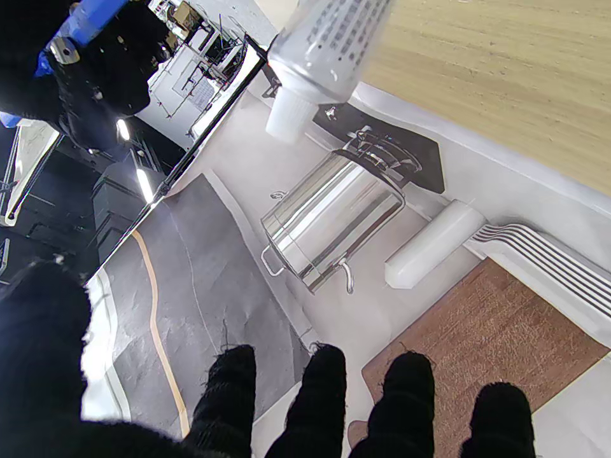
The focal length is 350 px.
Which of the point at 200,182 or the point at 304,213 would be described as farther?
the point at 200,182

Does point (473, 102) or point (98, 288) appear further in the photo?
point (98, 288)

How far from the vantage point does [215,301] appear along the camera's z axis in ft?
2.576

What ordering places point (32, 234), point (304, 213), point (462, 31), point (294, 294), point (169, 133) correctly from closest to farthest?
1. point (462, 31)
2. point (294, 294)
3. point (304, 213)
4. point (32, 234)
5. point (169, 133)

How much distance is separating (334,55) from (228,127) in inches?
42.11

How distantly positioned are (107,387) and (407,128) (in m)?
1.002

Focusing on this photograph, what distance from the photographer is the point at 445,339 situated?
0.485 m

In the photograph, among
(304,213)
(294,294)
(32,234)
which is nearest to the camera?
(294,294)

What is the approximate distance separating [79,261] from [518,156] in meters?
4.837

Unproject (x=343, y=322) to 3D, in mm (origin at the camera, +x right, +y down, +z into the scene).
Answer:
(61, 155, 572)

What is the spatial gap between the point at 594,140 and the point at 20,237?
4.945m

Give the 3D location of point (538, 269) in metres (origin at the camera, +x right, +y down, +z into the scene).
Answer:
(0.293, 0.052, 0.452)

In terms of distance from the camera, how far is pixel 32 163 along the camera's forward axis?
1438mm

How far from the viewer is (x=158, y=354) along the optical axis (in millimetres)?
834

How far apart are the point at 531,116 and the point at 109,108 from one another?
1.407ft

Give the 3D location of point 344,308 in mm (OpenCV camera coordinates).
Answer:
(63, 135, 584)

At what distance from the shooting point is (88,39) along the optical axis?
0.180 meters

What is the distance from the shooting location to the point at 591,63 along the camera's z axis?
29.2cm

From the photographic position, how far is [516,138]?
0.479 meters

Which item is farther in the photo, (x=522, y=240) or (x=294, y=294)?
(x=294, y=294)

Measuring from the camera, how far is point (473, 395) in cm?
44.3

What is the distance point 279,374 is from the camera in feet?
1.941

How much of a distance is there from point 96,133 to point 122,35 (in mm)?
62
